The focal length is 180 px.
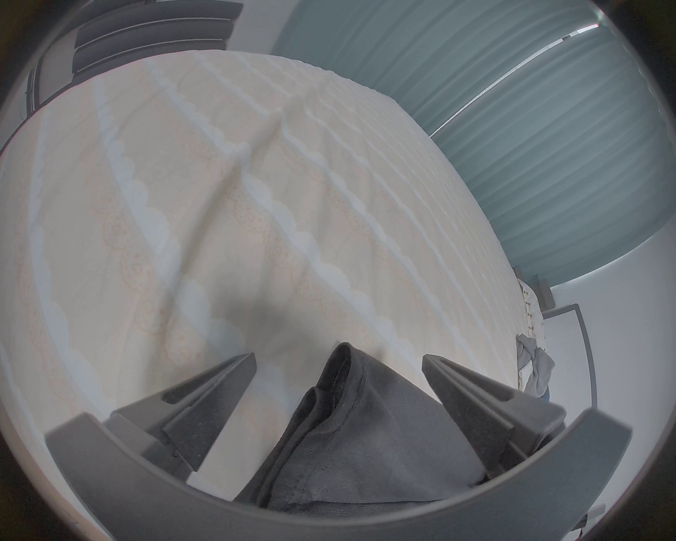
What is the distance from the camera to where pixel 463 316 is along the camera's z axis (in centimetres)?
22.5

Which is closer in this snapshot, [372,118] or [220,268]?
[220,268]

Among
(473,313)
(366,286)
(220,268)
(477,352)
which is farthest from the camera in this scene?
(473,313)

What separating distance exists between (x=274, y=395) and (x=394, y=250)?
15.8 centimetres

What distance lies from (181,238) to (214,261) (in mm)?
22

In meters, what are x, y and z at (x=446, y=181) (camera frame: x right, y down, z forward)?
(0.346, -0.280, 0.482)

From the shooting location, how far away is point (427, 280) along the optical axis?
19.6cm

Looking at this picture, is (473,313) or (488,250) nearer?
(473,313)

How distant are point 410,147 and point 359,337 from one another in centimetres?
48.5

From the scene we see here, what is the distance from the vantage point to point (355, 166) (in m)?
0.197

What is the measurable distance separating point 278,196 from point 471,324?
30.3 cm

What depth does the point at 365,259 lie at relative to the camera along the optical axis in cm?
15.1

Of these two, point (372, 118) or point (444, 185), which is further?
point (444, 185)

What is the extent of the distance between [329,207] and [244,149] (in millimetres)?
82

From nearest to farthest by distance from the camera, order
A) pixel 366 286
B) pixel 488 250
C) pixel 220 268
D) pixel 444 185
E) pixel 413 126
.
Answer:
1. pixel 220 268
2. pixel 366 286
3. pixel 444 185
4. pixel 488 250
5. pixel 413 126

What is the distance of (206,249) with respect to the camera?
86 mm

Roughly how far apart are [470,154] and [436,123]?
314 mm

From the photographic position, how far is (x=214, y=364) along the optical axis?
7.1 cm

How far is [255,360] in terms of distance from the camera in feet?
0.271

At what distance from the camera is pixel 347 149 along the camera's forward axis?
0.671ft

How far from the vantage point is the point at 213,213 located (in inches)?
3.59

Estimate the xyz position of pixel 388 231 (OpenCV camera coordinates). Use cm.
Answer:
(5.4, -4.1, 18.3)

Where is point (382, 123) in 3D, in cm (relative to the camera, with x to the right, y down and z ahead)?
(11.2, -35.3, 35.7)
